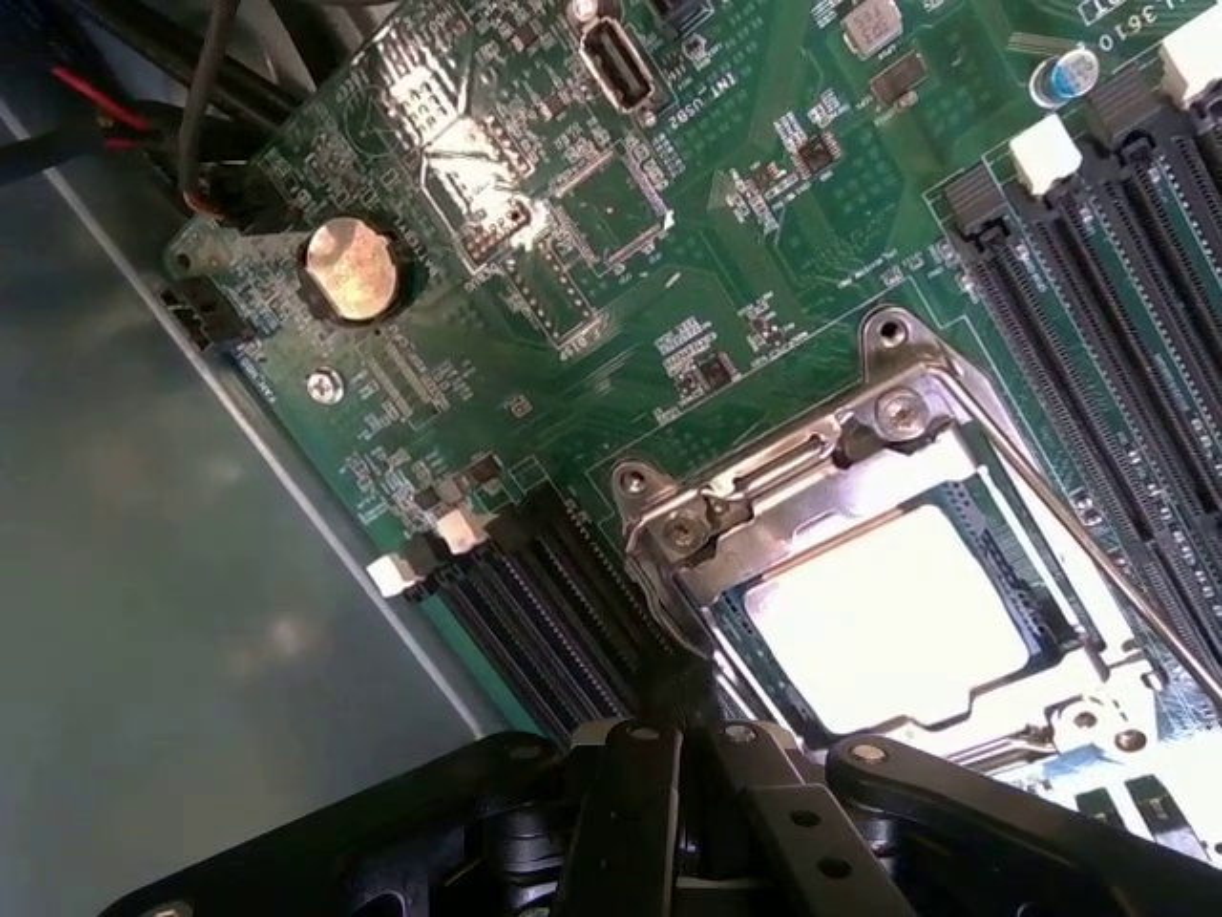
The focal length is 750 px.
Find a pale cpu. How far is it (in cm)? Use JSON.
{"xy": [888, 595], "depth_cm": 14.0}
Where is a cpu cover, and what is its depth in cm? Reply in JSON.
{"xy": [841, 501], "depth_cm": 13.6}
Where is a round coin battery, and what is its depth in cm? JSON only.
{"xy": [354, 266], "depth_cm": 14.6}
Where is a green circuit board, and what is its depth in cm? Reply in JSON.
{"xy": [743, 228], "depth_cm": 13.1}
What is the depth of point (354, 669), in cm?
15.6
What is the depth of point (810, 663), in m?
0.148
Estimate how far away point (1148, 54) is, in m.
0.109
